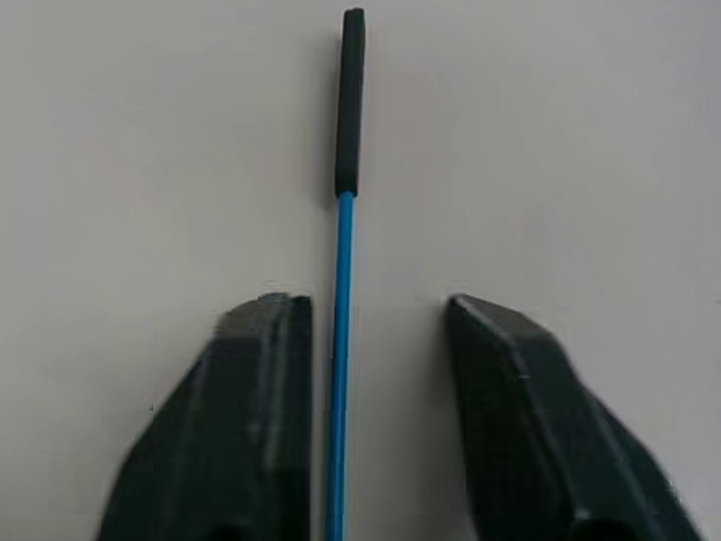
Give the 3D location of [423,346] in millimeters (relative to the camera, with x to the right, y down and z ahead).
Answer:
(10, 12, 100)

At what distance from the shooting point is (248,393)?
0.065 metres

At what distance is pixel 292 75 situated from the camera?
116 millimetres

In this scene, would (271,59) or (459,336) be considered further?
(271,59)

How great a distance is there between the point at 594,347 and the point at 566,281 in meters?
0.012

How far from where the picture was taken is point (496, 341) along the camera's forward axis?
0.076 metres

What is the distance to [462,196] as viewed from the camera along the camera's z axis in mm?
109

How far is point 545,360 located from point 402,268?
0.038 meters

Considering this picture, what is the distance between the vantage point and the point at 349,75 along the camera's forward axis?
0.108 meters

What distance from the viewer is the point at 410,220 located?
0.107 meters

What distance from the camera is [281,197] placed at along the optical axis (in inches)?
4.27

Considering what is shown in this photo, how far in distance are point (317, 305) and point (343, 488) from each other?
0.092 feet

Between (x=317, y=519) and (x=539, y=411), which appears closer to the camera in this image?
(x=539, y=411)

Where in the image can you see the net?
(338, 297)

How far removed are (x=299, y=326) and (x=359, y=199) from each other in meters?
0.035

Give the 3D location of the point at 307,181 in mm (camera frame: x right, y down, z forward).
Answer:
(-9, -15, 109)

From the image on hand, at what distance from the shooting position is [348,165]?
10.4 cm

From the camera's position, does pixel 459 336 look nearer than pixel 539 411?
No
